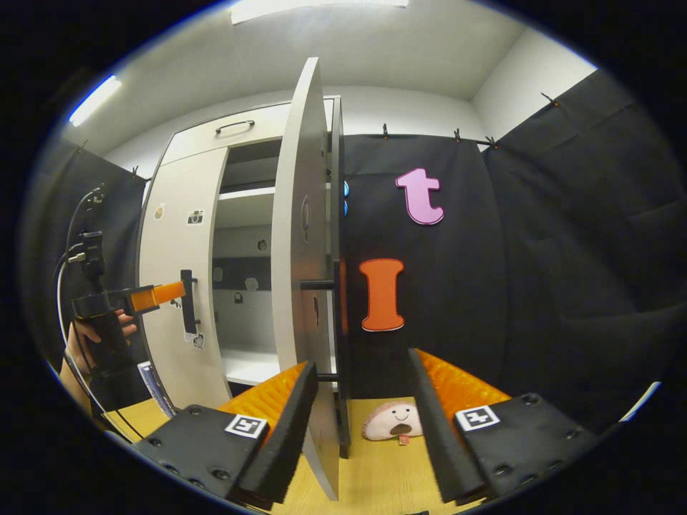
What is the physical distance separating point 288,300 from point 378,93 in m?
2.298

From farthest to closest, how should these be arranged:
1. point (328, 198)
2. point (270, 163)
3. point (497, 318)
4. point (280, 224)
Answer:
point (497, 318) → point (270, 163) → point (328, 198) → point (280, 224)

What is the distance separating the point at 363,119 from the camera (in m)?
1.532

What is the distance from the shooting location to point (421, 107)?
5.071ft

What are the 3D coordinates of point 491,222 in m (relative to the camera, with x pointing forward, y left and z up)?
(0.864, -0.664, 0.187)

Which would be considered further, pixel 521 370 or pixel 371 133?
pixel 371 133

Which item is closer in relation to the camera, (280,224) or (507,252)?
(280,224)

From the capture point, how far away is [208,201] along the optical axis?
0.439 m

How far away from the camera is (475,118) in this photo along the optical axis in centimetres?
154.1

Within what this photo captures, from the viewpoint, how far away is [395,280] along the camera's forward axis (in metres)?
0.869

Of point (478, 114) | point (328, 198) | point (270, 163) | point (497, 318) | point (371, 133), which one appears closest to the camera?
point (328, 198)

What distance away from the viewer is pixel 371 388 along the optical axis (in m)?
0.813

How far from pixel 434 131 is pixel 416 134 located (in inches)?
29.28

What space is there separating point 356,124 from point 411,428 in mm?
2065

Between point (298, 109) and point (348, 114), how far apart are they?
1.800 meters

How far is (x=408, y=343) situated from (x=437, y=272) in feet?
1.134

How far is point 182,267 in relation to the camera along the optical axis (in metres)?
0.421

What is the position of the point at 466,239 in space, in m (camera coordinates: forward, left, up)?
(0.864, -0.519, 0.091)

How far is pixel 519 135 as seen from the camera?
732 mm

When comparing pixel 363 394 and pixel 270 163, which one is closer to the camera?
pixel 270 163

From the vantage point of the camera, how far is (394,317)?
0.851 metres

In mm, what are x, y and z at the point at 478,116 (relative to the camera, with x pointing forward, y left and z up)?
(1550, -1292, 1594)

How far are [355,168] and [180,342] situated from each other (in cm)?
96.7
